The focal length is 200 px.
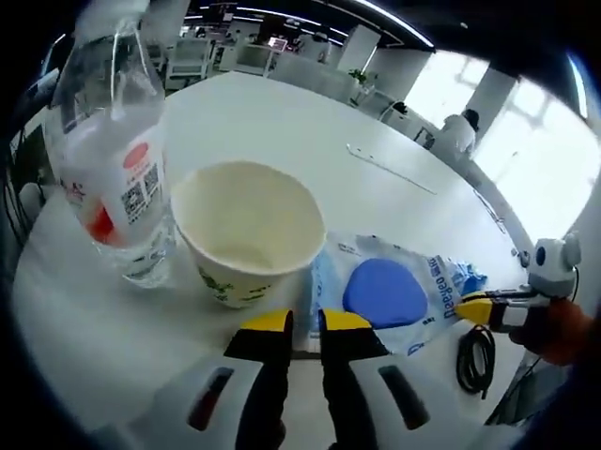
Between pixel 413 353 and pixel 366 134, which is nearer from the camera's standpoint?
pixel 413 353

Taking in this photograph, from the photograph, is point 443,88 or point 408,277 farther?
point 443,88

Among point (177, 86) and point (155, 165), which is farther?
point (177, 86)

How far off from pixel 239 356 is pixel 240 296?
0.038 metres

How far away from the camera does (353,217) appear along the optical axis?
248 millimetres

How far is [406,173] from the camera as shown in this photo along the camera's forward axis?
18.20 inches

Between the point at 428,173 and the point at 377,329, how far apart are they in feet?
2.073

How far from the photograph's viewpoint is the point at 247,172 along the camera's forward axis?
4.12 inches

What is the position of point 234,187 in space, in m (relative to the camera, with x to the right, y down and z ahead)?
(-0.040, -0.020, 0.105)

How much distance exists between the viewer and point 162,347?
8.6cm

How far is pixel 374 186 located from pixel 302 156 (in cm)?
13.4

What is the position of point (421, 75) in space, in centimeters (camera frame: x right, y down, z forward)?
(260.6, -337.4, 299.4)

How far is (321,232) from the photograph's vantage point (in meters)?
0.094

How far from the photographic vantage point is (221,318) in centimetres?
11.9

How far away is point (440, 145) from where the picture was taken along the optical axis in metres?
1.309

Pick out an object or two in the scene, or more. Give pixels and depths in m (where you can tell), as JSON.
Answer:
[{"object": "paper cup", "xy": [249, 230]}, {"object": "wipe packet", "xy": [394, 295], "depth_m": 0.173}]

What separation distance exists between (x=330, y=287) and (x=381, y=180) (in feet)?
0.912

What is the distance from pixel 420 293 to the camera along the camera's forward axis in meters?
0.188
